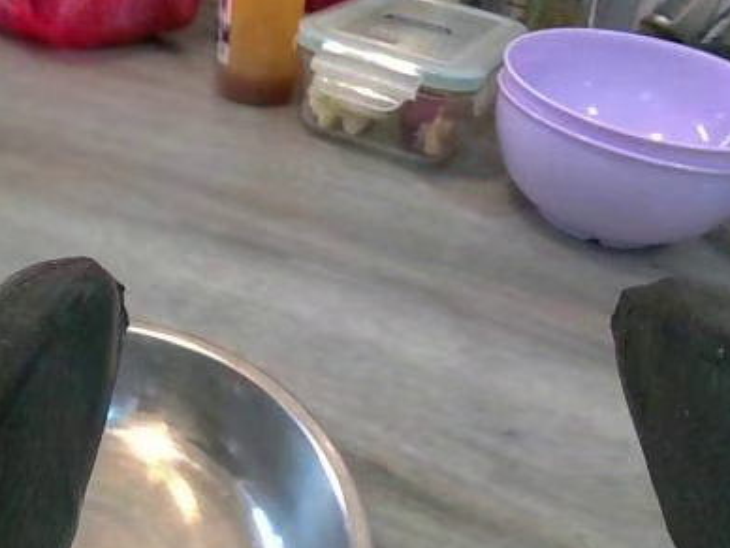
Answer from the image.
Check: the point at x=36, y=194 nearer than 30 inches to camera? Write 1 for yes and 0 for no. 1
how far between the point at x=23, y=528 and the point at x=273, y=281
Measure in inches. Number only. 10.1
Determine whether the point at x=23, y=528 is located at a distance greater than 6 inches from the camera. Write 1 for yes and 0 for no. 0
